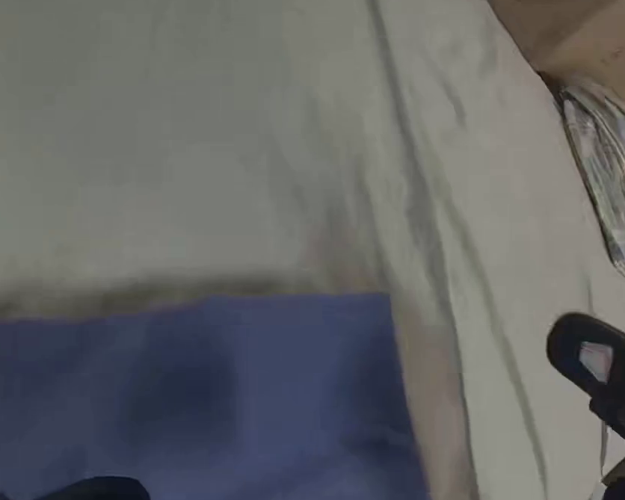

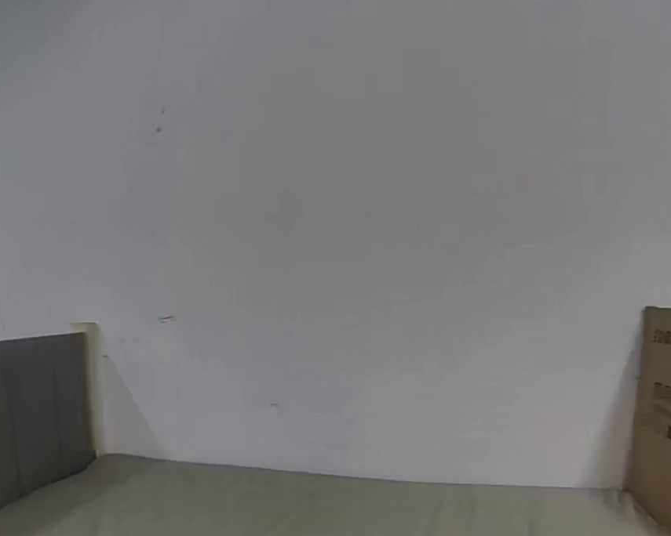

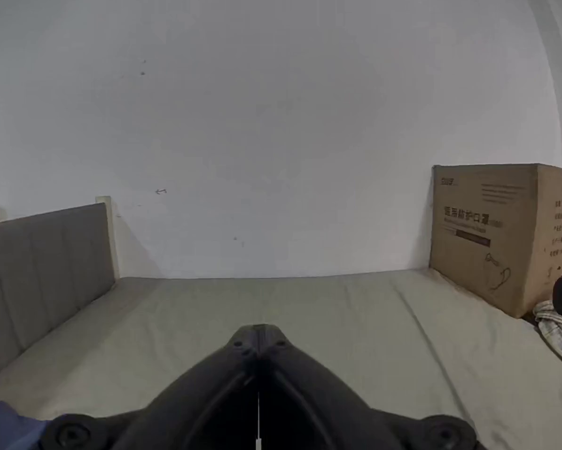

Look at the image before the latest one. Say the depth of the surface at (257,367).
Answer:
112.2 cm from the camera.
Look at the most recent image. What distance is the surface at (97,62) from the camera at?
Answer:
Estimated at 92.0 cm.
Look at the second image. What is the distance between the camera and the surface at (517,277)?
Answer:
Estimated at 100.9 cm.
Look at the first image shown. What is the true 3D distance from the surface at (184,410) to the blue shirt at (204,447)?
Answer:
Just about 1.9 cm.
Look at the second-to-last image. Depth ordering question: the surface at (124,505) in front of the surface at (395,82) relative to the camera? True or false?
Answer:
True.
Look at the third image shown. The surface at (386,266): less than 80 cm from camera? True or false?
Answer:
False.
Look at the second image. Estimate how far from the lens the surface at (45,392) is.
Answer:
The depth is 98.5 cm.
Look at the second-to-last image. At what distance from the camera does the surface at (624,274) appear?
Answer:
About 95.2 cm from the camera.
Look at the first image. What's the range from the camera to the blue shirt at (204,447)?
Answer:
The depth is 17.5 cm.
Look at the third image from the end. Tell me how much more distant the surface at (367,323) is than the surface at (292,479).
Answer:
It's 4.9 cm farther away.
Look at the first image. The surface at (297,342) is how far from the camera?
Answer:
Close to 21.3 cm.
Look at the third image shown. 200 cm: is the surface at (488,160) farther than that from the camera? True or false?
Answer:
False.
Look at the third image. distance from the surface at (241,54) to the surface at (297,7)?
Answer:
My estimate is 36.3 cm.
